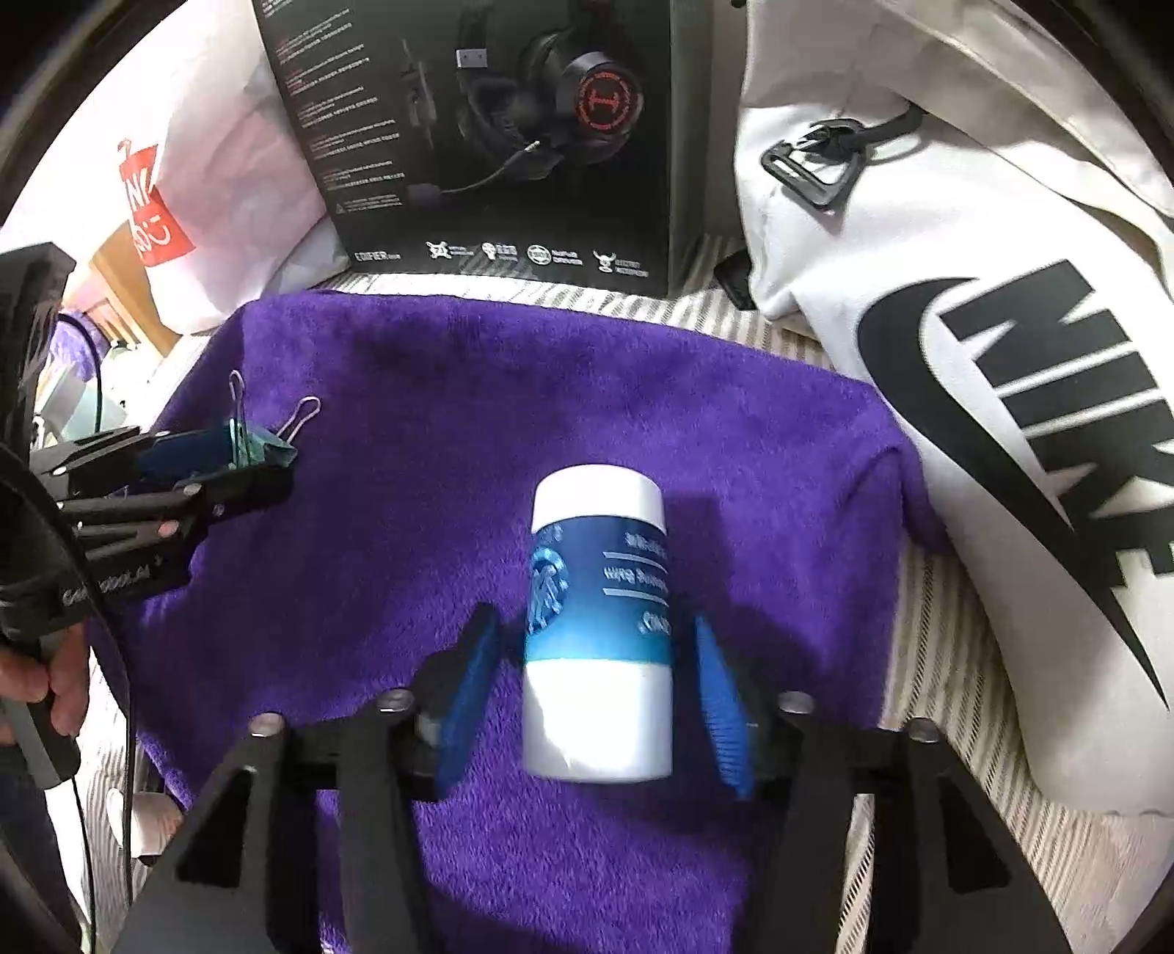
Q1. What's the distance between the cylindrical balm jar at <596, 684> and the towel at <789, 475> (mm)? Leave out the unit.
A1. 87

Q2. How far does the camera sit from the towel at <789, 475> (mm)? Leave out the unit.
A2. 132

Q3. How wide is the cylindrical balm jar, for grasping purposes (mm)? Leave out the unit.
A3. 32

